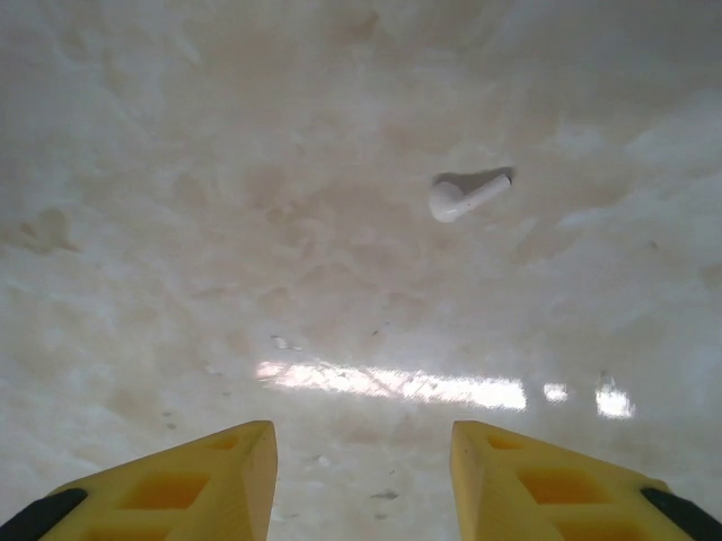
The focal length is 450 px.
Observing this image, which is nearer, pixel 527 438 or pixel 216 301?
pixel 527 438

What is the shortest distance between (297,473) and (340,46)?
0.734 ft

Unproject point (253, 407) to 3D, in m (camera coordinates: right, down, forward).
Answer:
(-0.061, 0.075, 0.251)

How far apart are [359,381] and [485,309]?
0.244 feet

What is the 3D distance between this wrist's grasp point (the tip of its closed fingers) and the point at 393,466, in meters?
0.156

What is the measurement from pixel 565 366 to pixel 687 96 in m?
0.113

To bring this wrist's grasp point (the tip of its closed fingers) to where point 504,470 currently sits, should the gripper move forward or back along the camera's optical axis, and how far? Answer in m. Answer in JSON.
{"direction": "back", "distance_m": 0.025}

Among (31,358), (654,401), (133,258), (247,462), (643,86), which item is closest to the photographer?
(247,462)

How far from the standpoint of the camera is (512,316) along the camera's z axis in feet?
0.638

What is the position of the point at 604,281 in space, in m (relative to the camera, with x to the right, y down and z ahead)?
(0.099, 0.002, 0.180)

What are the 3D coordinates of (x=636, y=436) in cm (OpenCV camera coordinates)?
(12.0, 7.1, 19.2)

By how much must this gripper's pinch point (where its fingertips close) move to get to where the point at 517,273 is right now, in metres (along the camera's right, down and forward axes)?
(0.066, -0.036, 0.096)

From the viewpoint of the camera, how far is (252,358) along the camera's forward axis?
0.795 feet

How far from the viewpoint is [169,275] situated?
24.4cm

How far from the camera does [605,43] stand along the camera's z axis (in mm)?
159

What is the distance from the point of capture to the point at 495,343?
0.655ft

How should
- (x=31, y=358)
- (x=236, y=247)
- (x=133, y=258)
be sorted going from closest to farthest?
(x=236, y=247), (x=133, y=258), (x=31, y=358)

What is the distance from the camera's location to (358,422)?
23.3 cm

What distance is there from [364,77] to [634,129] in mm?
107

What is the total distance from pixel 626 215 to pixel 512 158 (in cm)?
4.9

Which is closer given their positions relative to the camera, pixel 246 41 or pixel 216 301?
pixel 246 41

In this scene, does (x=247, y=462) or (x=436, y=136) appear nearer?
(x=247, y=462)

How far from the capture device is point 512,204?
0.182 meters

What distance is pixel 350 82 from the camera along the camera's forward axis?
0.189m

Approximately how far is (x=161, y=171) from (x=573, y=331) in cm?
21.2

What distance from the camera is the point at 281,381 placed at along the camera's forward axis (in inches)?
9.47

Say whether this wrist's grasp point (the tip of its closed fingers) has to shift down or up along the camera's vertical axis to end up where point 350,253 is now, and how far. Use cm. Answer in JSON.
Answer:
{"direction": "up", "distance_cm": 4.6}
